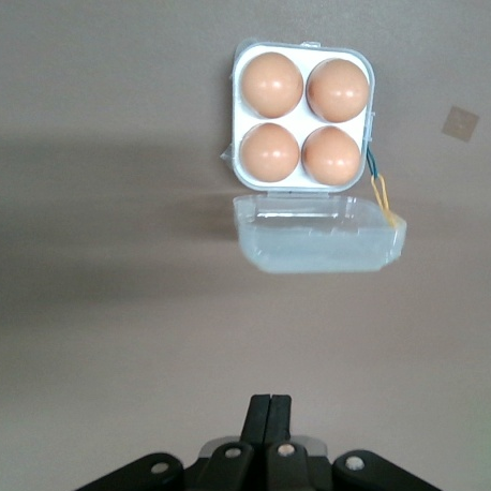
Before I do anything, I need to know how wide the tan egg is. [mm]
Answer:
40 mm
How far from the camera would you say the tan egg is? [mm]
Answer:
266 mm
